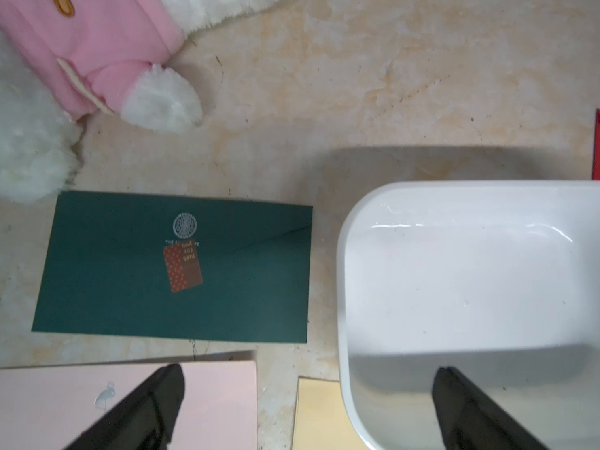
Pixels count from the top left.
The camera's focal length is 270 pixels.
How far away from the viewer does the spot at (59, 400) sit?
a: 4.4 inches b: 2.3 inches c: 1.2 inches d: 8.6 inches
Answer: d
Roughly how far is the spot at (382, 317) from the spot at (404, 80) in the actual scene?
a: 27.6 inches b: 8.6 inches c: 15.5 inches
Answer: b
the spot at (382, 317) or the spot at (404, 80) nearer to camera
a: the spot at (404, 80) b: the spot at (382, 317)
Answer: b
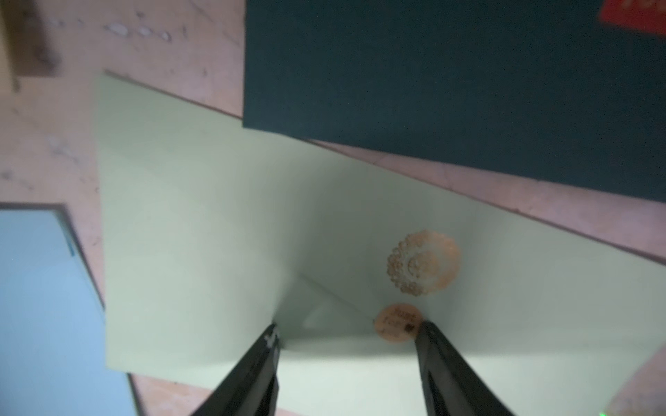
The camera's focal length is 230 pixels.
How far away from the viewer does the spot at (528, 248) sit?
a: 5.8 inches b: 3.0 inches
Answer: b
Roughly how far is the spot at (574, 332) from the spot at (415, 139) in the actual scene?
a: 1.1 inches b: 3.8 inches c: 2.1 inches
Answer: b
the spot at (574, 332) or the spot at (367, 144) nearer to camera
a: the spot at (574, 332) b: the spot at (367, 144)
Answer: b
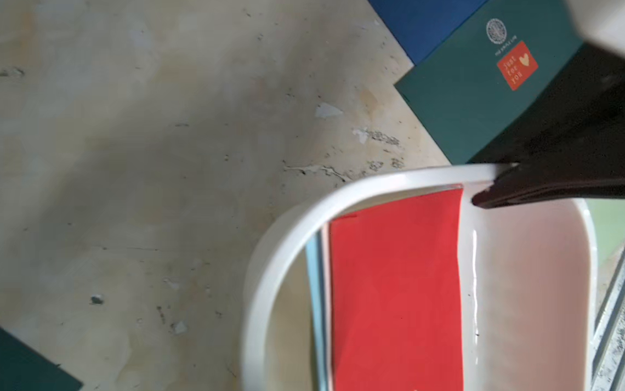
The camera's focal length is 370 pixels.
How far away from the viewer does the spot at (582, 243) sit?
a: 3.0 inches b: 5.7 inches
Answer: b
Roughly how far is the spot at (39, 151) from the spot at (570, 128) in the actual scene?
a: 10.3 inches b: 4.9 inches c: 21.5 inches
Answer: a
the spot at (486, 338) or the spot at (542, 108) nearer to camera
a: the spot at (542, 108) b: the spot at (486, 338)
Answer: a
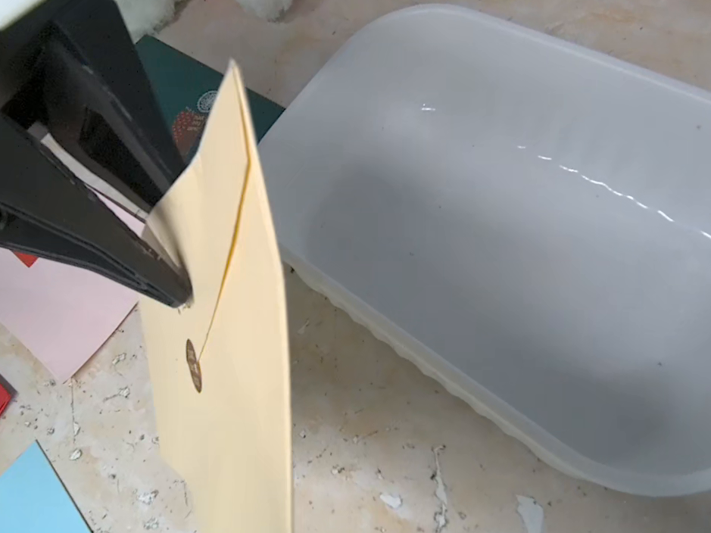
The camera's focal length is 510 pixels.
How far away from the viewer does the spot at (579, 38) sit?
a: 14.5 inches b: 9.1 inches
Answer: a
Roughly how far is the spot at (426, 483) from the spot at (579, 38) in the actual scene?
a: 6.3 inches b: 11.1 inches
Answer: b
the spot at (562, 144) or the spot at (469, 491) nearer to camera
a: the spot at (562, 144) b: the spot at (469, 491)
Answer: b
